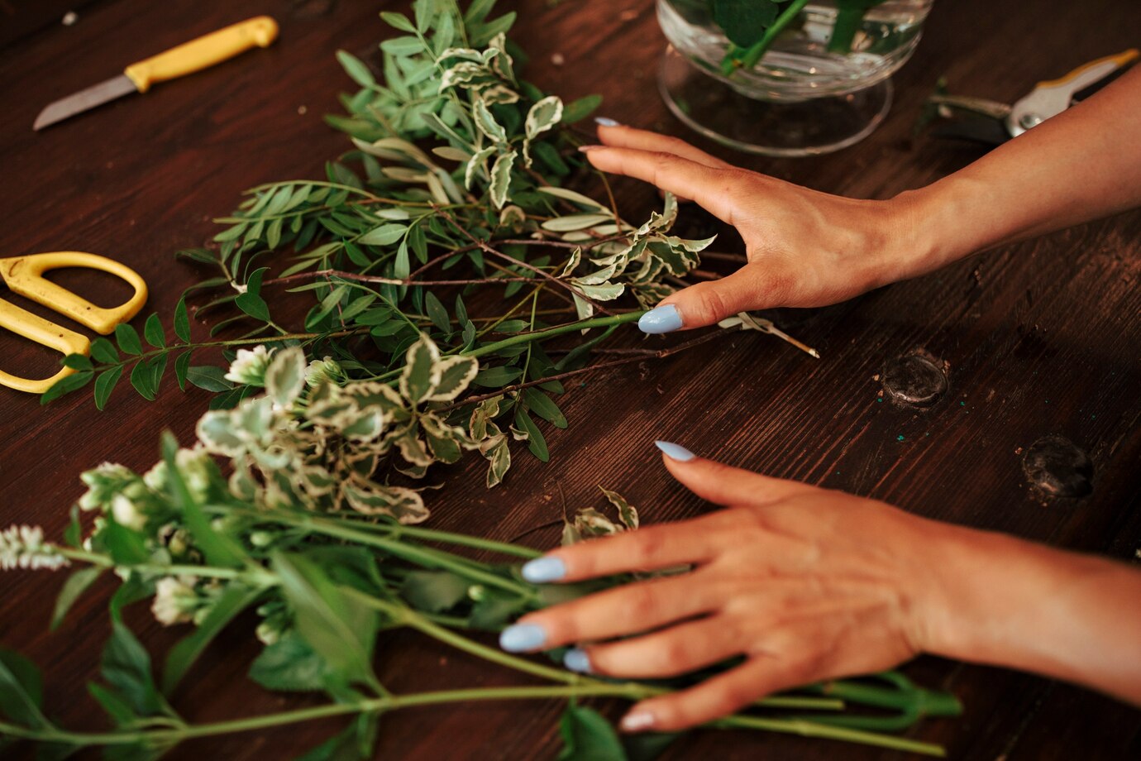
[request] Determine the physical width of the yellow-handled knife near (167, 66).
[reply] Maybe 0.017 m.
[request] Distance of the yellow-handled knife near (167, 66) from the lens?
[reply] I'd say 0.622 m.
